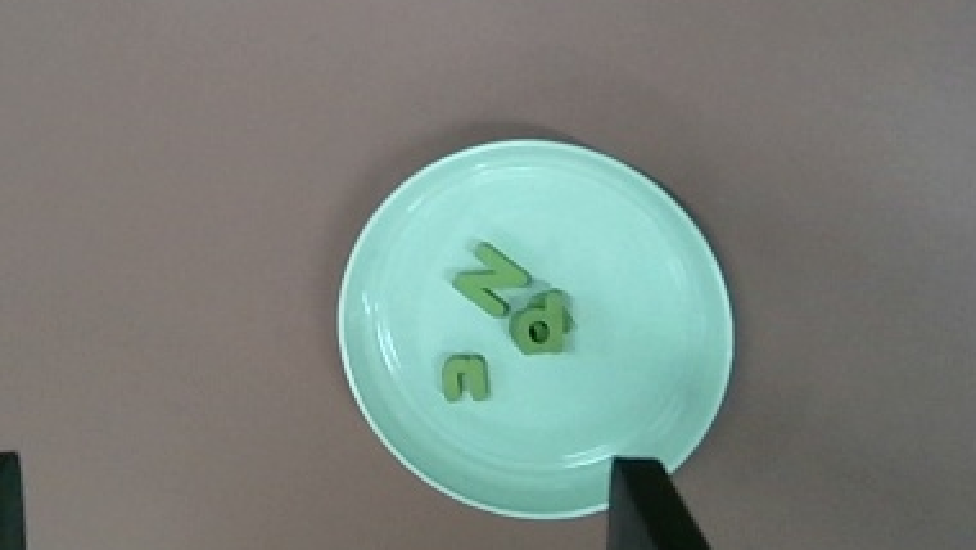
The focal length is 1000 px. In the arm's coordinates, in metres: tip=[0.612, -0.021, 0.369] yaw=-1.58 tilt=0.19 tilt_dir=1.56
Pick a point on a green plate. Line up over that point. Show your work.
Green plate: pixel (640, 283)
Spot straight below the gripper: (494, 192)
Gap right in the image ≈ 0.075 m
Gap up in the image ≈ -0.047 m
Image right, in the arm's axes = (cos(yaw), sin(yaw)) = (cos(-1.58), sin(-1.58)) = (-0.009, -1.000)
Image up, in the arm's axes = (-sin(yaw), cos(yaw)) = (1.000, -0.009)
Move = gap right * image right + gap up * image up = 0.075 * (-0.009, -1.000) + (-0.047) * (1.000, -0.009) = (-0.048, -0.075) m
Goal = tip + move = (0.612, -0.021) + (-0.048, -0.075) = (0.564, -0.096) m
Length of the move = sqrt((-0.048)^2 + (-0.075)^2) = 0.089 m
Lined up before moving (within 0.02 m)? 0.089 >= 0.02, so no
